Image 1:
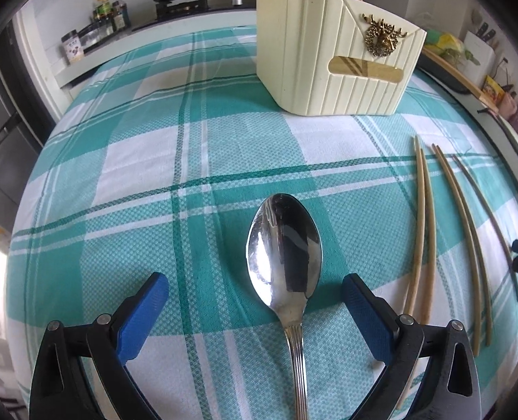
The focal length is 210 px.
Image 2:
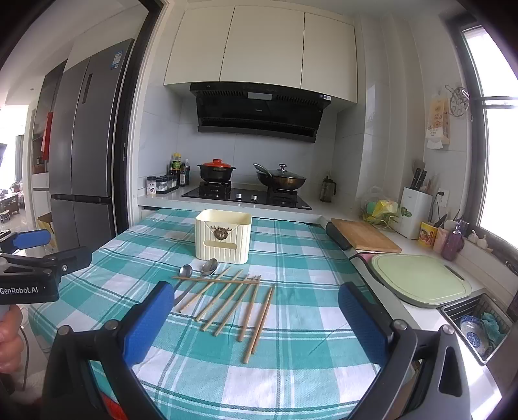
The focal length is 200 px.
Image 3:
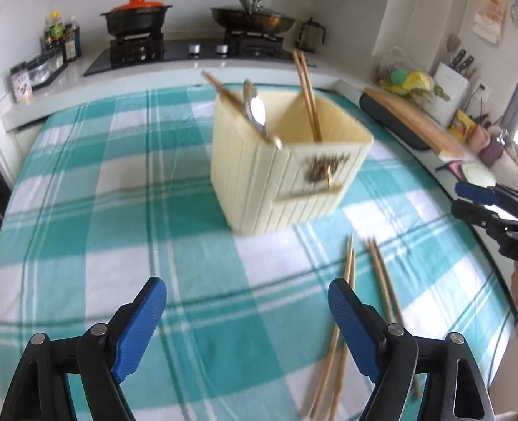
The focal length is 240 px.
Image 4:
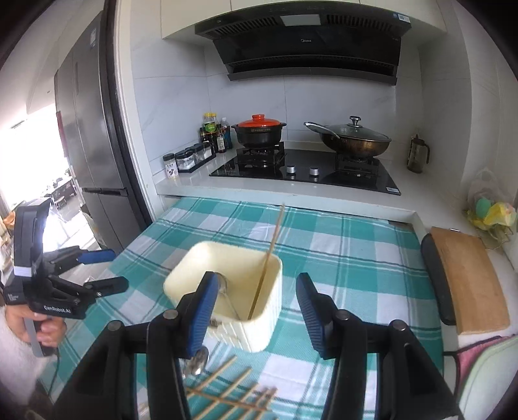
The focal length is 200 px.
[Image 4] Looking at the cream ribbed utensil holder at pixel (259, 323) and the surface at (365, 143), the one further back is the surface at (365, 143).
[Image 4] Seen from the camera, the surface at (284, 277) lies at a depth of 427 mm.
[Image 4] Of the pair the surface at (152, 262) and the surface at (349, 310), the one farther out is the surface at (152, 262).
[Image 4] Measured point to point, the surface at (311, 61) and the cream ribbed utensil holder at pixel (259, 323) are 1054 mm apart.
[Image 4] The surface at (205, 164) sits 959 mm from the camera.
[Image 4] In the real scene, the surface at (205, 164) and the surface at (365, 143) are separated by 744 mm, point to point.
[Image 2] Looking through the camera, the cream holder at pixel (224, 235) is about 556 mm away.
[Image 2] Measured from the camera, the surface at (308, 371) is 256 mm away.
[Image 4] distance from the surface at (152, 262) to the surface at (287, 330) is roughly 395 mm
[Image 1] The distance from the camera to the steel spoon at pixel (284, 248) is 102 mm.
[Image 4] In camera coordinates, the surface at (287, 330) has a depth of 320 mm.
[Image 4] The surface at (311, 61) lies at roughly 692 mm from the camera.
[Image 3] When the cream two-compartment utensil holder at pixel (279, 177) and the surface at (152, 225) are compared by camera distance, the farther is the surface at (152, 225).
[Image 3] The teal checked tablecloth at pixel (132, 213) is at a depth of 269 mm.
